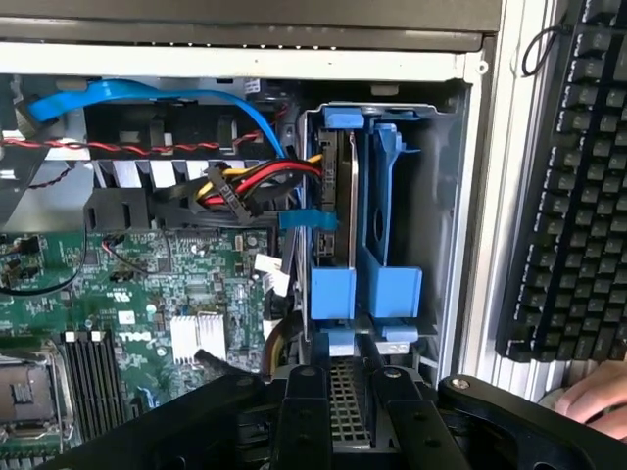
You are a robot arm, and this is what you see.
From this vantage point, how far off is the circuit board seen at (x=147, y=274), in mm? around 318 millimetres
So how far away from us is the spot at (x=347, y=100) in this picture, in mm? around 173 millimetres
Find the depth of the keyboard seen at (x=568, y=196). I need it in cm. around 32.2 centimetres
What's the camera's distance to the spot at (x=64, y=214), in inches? around 12.3 inches
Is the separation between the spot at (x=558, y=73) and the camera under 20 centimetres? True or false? false
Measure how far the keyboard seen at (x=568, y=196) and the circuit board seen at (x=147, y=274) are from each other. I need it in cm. around 35.9 centimetres
